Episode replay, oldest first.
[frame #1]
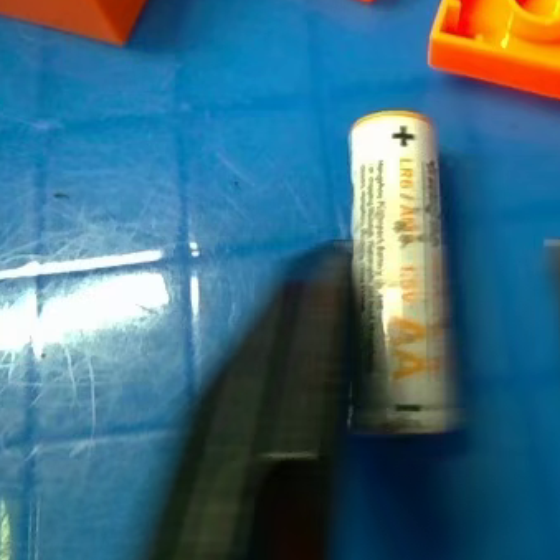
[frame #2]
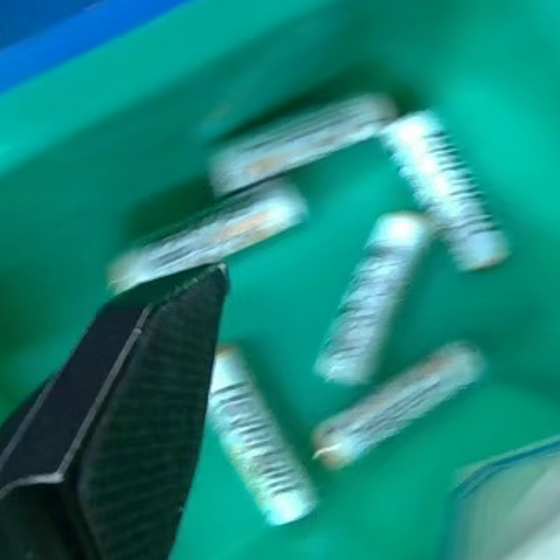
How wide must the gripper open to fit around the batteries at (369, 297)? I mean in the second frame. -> 1.7 cm.
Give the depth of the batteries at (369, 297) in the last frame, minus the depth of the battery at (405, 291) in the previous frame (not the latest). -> 9.5 cm.
